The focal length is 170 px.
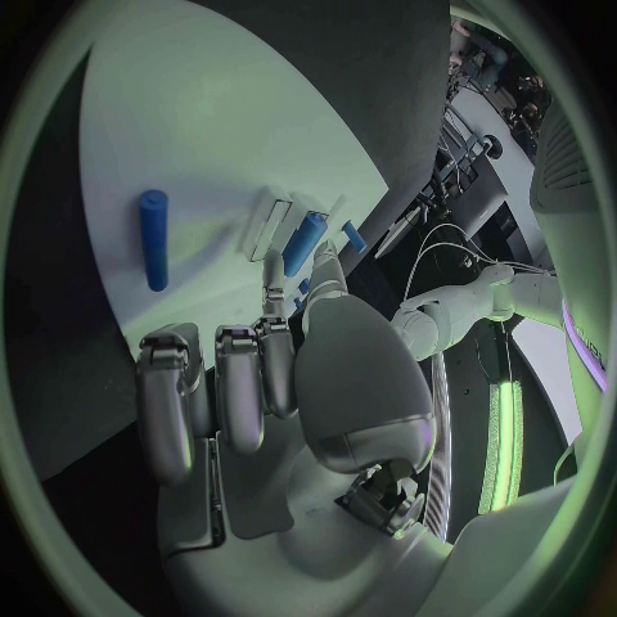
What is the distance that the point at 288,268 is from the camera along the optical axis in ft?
0.573

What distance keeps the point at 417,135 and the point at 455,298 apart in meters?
0.266

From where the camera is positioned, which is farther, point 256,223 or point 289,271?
point 289,271

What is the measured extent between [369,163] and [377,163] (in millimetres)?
24

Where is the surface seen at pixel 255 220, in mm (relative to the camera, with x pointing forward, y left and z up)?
(128, 39, 56)

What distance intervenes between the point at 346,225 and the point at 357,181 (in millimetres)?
63

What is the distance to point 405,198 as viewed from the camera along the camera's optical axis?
1.446 ft

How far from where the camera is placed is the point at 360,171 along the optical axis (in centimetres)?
17.6

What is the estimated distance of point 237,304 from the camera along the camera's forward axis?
214mm

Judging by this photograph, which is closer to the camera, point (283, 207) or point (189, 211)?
point (189, 211)

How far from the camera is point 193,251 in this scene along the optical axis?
0.106 m

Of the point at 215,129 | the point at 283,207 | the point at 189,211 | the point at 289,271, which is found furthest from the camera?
the point at 289,271

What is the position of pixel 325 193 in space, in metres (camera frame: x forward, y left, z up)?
(0.168, -0.024, 0.098)

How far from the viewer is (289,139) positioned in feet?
0.304

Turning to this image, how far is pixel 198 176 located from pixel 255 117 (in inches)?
1.56

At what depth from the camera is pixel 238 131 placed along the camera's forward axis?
69 millimetres

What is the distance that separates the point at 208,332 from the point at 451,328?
428 mm

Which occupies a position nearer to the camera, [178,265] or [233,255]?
[178,265]

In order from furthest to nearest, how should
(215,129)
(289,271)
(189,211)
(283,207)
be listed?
1. (289,271)
2. (283,207)
3. (189,211)
4. (215,129)

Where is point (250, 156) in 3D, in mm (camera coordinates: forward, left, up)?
(85, 32, 73)

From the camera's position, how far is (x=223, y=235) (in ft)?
0.388

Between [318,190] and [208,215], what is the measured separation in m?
0.106

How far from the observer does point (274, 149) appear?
92 mm
